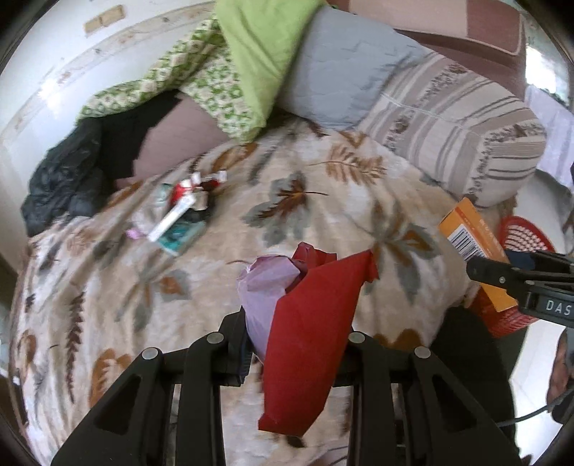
Compared with the red paper packet near (307, 345), is the cream blanket near (323, 223) farther from the camera? (yes/no)
Yes
what depth is the grey quilted pillow near (341, 71) at
(in millimetres)
429
Tell me the distance between the camera and the crumpled lilac wrapper near (267, 290). (in millimetres)
88
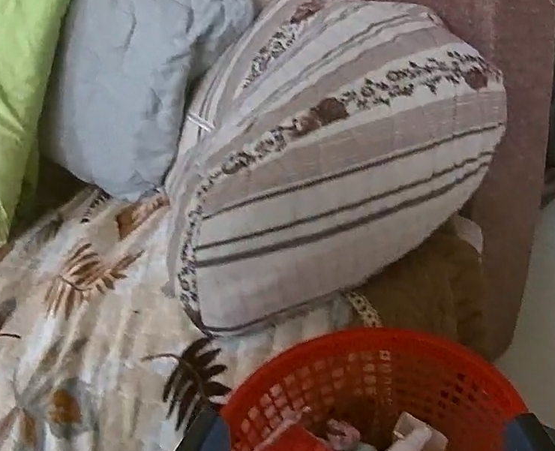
Compared with the striped cushion near (331, 151), is the green quilt near (16, 24) farther from the camera? (yes/no)
Yes
what depth is the grey pillow near (136, 76) at
(in millimetres)
617
Tell me the distance between the camera and point (99, 316). (in millimetres)
440
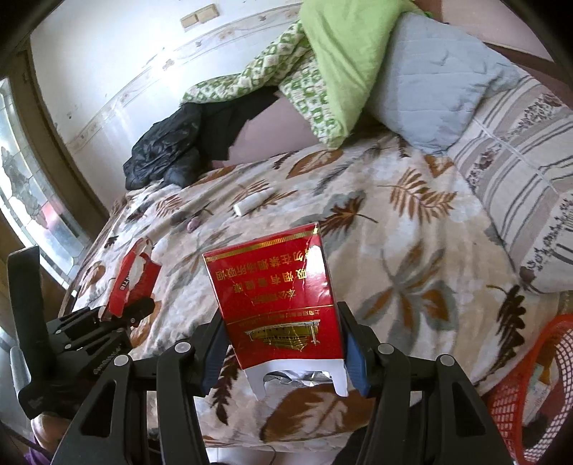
Compared with the red cigarette pack near (276, 304), is point (427, 253) farther from the camera? (yes/no)
Yes
what depth is point (160, 122) at
(in millimetres)
698
Tell me the distance between the camera and point (240, 260). (in millimetres)
94
